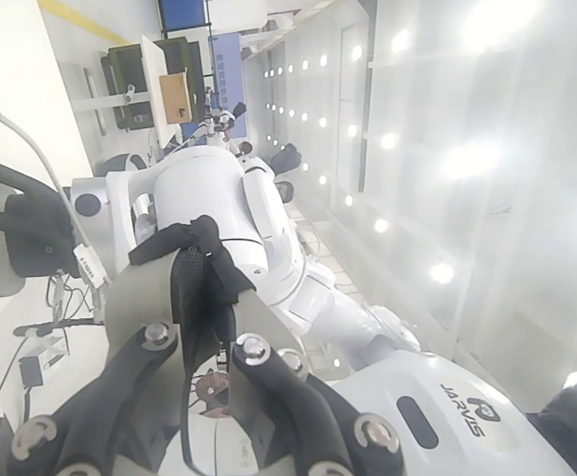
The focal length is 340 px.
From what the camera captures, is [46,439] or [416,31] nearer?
[46,439]

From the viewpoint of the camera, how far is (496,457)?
423mm

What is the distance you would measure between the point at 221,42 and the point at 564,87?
494.6 cm

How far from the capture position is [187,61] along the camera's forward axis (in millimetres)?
2928

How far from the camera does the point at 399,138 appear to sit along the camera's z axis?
5725mm

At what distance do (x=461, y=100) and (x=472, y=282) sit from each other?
7.354 feet

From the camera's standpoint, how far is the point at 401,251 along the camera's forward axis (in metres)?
5.932

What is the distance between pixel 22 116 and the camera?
434mm

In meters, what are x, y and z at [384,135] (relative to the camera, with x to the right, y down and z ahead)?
(1.374, -1.585, 5.971)

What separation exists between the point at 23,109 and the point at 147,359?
0.555 m

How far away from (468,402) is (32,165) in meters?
0.675

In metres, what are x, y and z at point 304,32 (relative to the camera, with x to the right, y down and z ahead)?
(0.159, -3.957, 7.130)

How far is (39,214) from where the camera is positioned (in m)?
0.157

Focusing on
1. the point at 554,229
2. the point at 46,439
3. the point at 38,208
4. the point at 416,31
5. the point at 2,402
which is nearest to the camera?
the point at 46,439

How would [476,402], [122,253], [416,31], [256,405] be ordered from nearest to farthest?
[256,405], [122,253], [476,402], [416,31]

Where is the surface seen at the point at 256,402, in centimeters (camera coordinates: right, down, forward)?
(-0.9, 4.1, 8.1)

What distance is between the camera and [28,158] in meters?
0.432

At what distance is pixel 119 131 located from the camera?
299.3 cm

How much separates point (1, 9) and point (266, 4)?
7444mm

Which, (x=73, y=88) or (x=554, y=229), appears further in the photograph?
(x=554, y=229)

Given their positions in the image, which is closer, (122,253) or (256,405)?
(256,405)

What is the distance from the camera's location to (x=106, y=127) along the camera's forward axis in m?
2.680

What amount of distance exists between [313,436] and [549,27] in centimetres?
499.0
